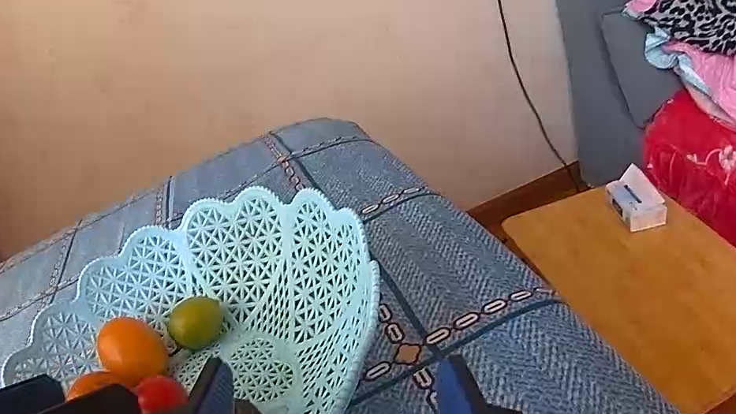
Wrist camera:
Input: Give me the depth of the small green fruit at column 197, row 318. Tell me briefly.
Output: About 0.255 meters.
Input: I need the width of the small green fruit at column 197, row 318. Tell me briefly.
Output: Around 0.031 meters across.
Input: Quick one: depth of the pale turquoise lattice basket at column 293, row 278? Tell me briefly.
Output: Roughly 0.255 meters.
